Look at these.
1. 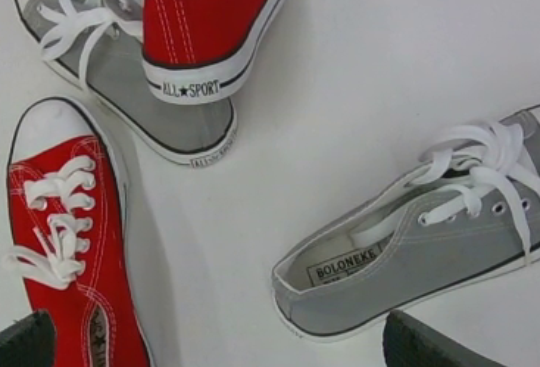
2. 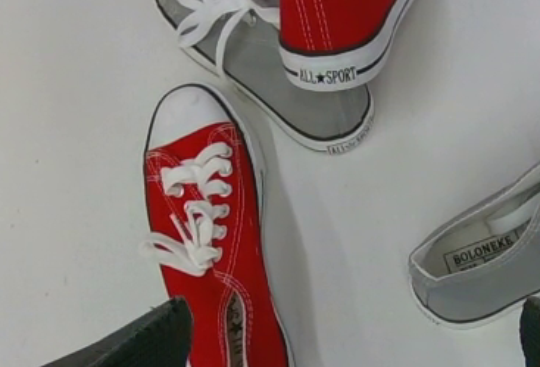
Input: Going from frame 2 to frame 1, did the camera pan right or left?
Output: Right.
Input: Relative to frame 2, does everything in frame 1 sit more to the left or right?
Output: Left.
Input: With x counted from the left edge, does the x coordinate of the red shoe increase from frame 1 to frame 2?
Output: Yes.
